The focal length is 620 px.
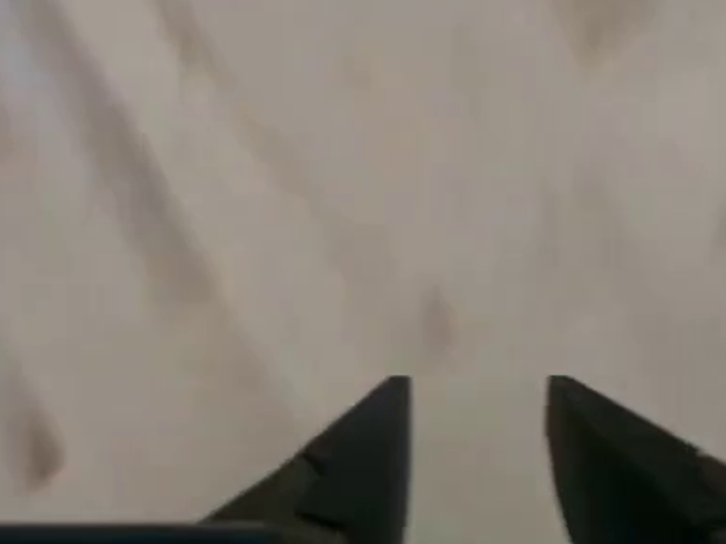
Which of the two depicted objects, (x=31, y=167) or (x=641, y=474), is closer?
(x=641, y=474)

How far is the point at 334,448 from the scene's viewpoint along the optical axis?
0.248ft

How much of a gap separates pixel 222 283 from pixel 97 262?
5.6cm

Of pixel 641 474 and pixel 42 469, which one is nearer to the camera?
pixel 641 474

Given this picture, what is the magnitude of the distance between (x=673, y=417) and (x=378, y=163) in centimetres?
16.9

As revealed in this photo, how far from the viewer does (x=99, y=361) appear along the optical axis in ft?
0.904

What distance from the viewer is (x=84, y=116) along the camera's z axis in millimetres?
291

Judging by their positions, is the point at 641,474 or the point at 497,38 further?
the point at 497,38

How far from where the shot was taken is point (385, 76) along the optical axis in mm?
281

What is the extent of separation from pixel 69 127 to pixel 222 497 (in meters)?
0.178

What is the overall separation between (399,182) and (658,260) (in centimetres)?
11.9

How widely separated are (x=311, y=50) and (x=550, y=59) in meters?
0.108

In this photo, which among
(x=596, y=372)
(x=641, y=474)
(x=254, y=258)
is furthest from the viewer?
(x=254, y=258)

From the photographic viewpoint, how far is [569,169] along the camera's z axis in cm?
26.8

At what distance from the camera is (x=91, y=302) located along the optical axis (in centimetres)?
27.9

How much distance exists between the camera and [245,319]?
0.272 metres

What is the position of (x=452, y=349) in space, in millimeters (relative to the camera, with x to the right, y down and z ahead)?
(39, 33, 262)

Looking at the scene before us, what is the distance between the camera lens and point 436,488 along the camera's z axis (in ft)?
0.836

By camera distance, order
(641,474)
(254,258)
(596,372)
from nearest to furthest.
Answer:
(641,474) → (596,372) → (254,258)

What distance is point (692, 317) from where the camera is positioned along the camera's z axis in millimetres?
254

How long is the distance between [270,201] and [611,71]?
0.164 meters

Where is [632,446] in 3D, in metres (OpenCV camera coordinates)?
(0.034, 0.022, 0.074)

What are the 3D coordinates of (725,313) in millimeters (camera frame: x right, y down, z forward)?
(157, 18, 253)
